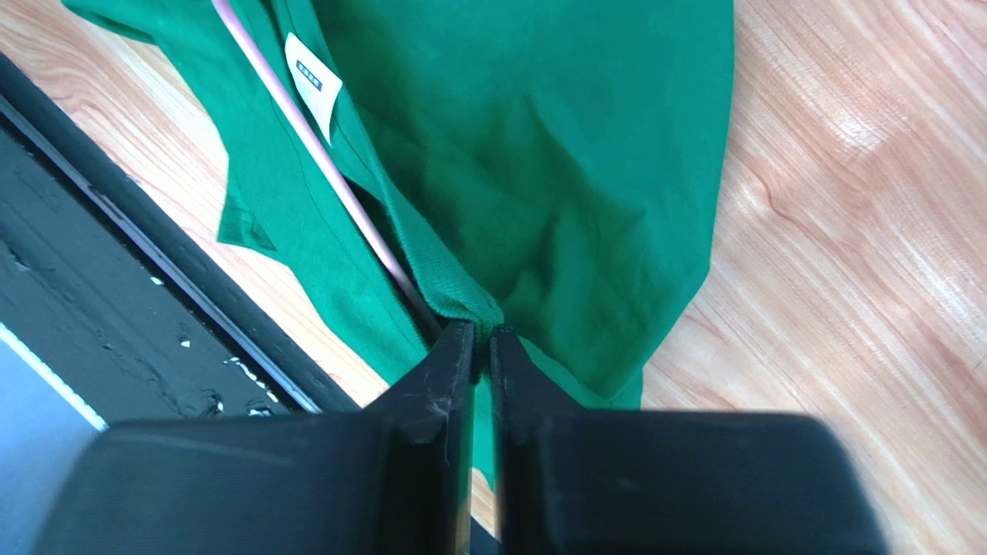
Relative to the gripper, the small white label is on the left.
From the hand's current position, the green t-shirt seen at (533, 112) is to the right.
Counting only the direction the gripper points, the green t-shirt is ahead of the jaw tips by 125 mm.
